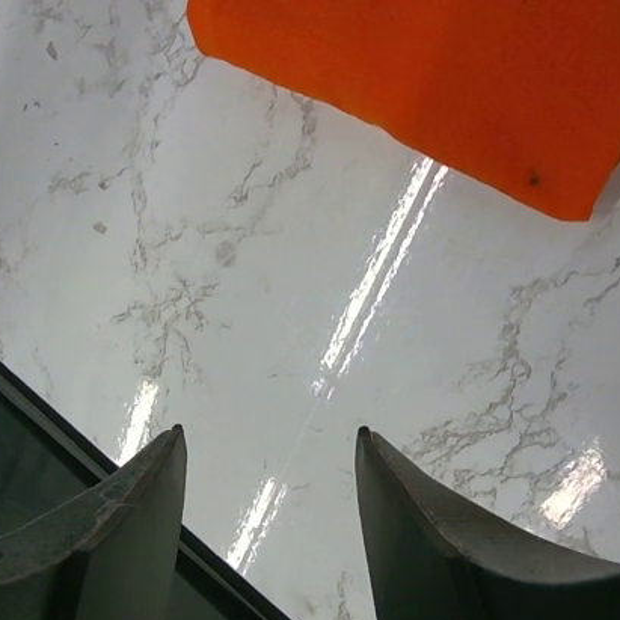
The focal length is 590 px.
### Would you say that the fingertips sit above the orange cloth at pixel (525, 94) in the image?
no

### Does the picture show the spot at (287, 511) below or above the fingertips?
below

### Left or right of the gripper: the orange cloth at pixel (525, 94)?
right

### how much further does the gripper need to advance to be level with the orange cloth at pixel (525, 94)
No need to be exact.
5 inches

